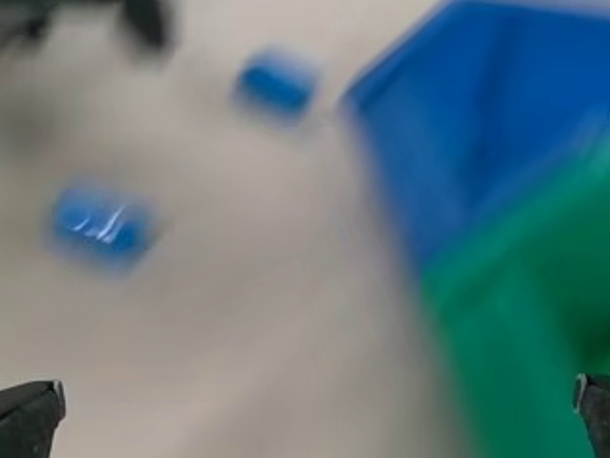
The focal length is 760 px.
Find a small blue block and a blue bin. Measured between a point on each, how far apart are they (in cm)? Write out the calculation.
Small blue block: at (279, 81), depth ≈ 35.3 cm
Blue bin: at (505, 81), depth ≈ 31.4 cm
Offset across the image ≈ 9.4 cm
Depth offset = 35.3 - 31.4 = 3.9 cm
Distance = √(offset across the image² + depth offset²) = √(9.4² + 3.9²) = 10.2 cm
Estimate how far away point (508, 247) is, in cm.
21.1
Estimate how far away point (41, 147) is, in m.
0.31
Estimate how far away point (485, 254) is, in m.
0.21
